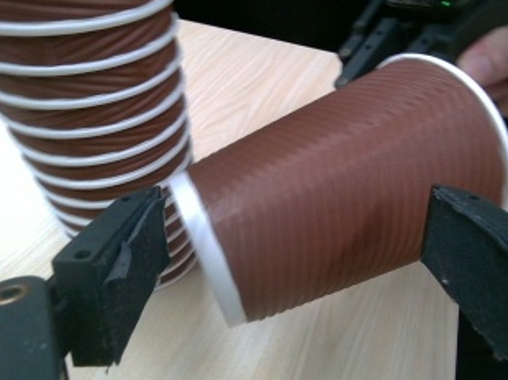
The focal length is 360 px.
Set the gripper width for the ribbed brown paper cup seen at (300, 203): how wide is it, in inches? 2.9 inches
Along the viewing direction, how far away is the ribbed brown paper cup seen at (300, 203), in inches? 4.9 inches
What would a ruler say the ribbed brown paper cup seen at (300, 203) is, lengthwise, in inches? 4.7 inches
